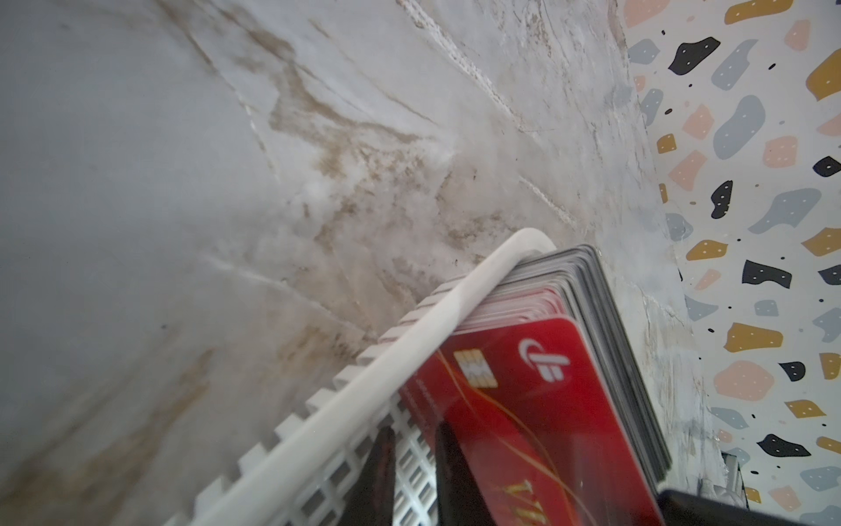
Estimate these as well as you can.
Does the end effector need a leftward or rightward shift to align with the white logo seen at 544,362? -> right
